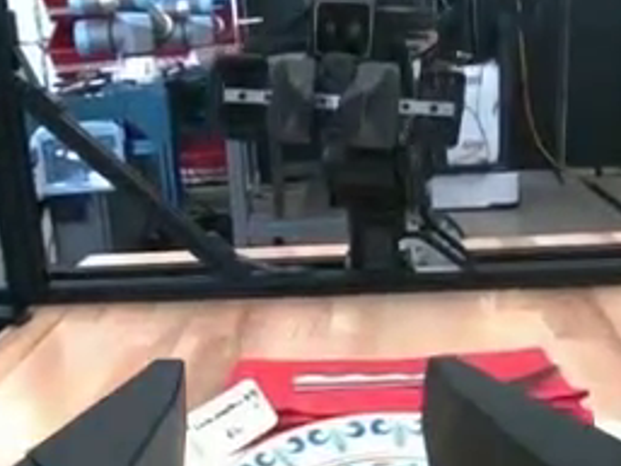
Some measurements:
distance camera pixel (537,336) approx. 0.64 m
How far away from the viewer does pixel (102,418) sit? approx. 0.08 m
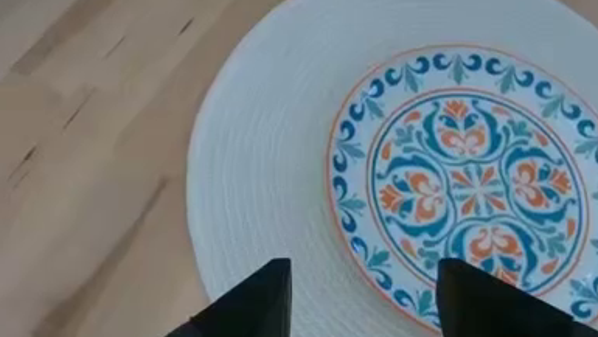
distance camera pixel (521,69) approx. 0.36 m
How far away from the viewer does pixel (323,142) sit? approx. 0.33 m
